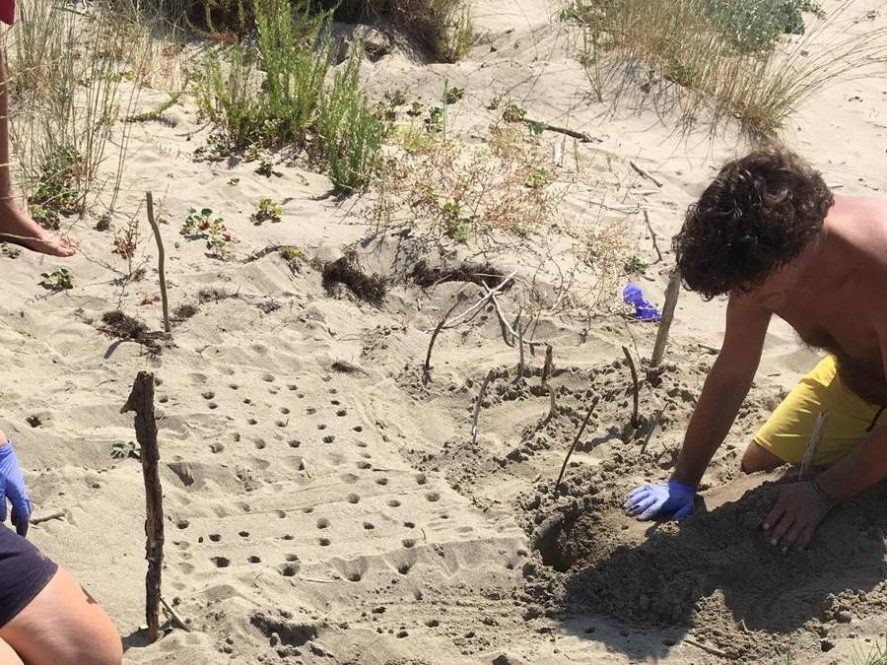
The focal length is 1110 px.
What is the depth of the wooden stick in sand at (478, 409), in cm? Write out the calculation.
Edge pixels: (492, 369), (471, 441)
Actual size ≈ 27.0 cm
Size in the image = √((492 − 471)² + (441 − 369)²) = 75 px
Depth = focal length × actual size ÷ size in the image = 1110 × 27.0 ÷ 75 = 399.6 cm
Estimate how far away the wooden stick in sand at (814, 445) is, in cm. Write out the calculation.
Edge pixels: (825, 411), (802, 478)
Actual size ≈ 21.1 cm
Size in the image = √((825 − 802)² + (478 − 411)²) = 71 px
Depth = focal length × actual size ÷ size in the image = 1110 × 21.1 ÷ 71 = 329.9 cm
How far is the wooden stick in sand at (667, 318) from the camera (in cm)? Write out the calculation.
Edge pixels: (677, 271), (655, 367)
Actual size ≈ 36.6 cm
Size in the image = √((677 − 655)² + (367 − 271)²) = 98 px
Depth = focal length × actual size ÷ size in the image = 1110 × 36.6 ÷ 98 = 414.6 cm
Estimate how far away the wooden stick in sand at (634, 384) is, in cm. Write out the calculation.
Edge pixels: (628, 348), (637, 428)
Actual size ≈ 27.8 cm
Size in the image = √((637 − 628)² + (428 − 348)²) = 81 px
Depth = focal length × actual size ÷ size in the image = 1110 × 27.8 ÷ 81 = 381.0 cm
